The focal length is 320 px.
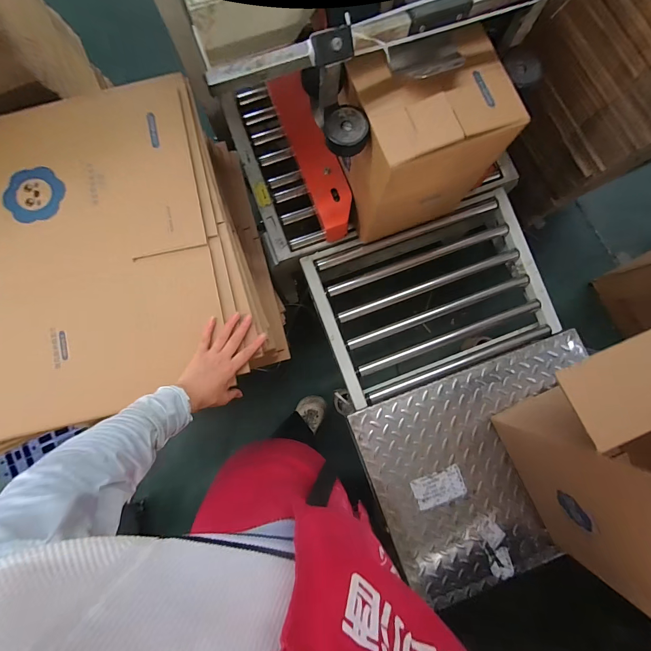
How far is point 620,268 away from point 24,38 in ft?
6.739

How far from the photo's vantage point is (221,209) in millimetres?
625

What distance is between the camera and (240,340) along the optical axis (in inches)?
22.63

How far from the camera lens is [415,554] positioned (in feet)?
2.563

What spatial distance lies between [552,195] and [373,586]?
1.219m

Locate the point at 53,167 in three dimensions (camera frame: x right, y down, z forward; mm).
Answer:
(-514, -299, 605)

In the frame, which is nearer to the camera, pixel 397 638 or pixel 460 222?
pixel 397 638

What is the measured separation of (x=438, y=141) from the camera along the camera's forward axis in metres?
0.524

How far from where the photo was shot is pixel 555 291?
1.529 m

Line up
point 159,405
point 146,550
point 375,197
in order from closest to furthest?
1. point 146,550
2. point 159,405
3. point 375,197

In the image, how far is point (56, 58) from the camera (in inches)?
32.11

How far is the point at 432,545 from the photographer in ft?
2.586

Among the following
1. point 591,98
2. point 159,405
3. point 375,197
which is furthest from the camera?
point 591,98

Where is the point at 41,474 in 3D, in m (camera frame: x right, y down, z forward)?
(-0.257, 0.135, 0.290)

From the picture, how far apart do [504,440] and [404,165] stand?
2.268 feet

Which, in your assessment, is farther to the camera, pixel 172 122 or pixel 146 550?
pixel 172 122

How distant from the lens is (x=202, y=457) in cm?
133.0

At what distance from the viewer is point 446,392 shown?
0.829 metres

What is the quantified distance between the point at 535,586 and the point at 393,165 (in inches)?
64.53

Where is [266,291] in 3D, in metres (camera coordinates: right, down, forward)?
(-0.151, -0.087, 0.819)

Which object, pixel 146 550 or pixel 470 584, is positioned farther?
pixel 470 584

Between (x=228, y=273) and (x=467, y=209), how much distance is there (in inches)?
26.80

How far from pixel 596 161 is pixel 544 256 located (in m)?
0.725
